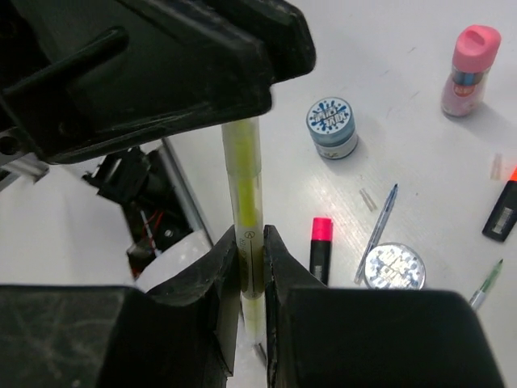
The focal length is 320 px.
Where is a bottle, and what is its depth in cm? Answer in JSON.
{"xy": [478, 42], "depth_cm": 33.3}
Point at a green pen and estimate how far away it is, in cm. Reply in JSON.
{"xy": [483, 293], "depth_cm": 35.4}
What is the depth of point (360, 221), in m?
0.434
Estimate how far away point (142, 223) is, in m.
0.554
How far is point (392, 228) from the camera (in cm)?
41.6
